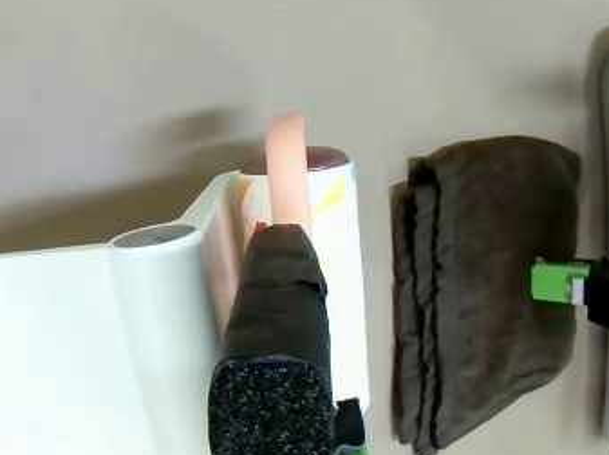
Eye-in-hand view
* **depth to the stand at pixel (51, 380):** 0.192 meters
* **pixel (548, 329) depth from viewpoint:** 0.414 meters
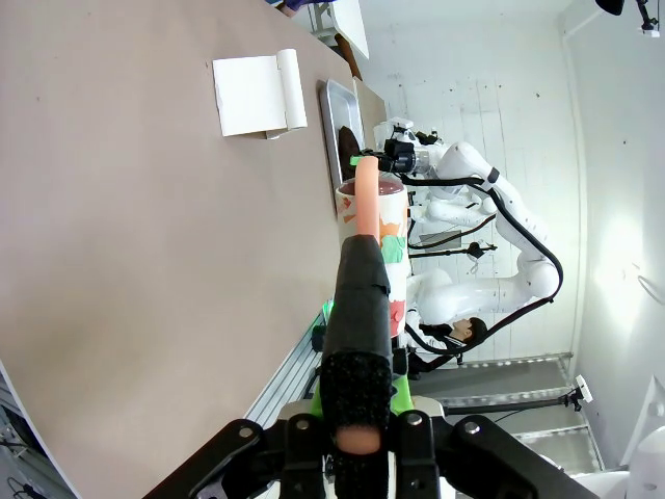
* **depth to pixel (208, 35):** 0.406 meters
* **pixel (450, 390) depth from viewpoint:** 3.787 meters
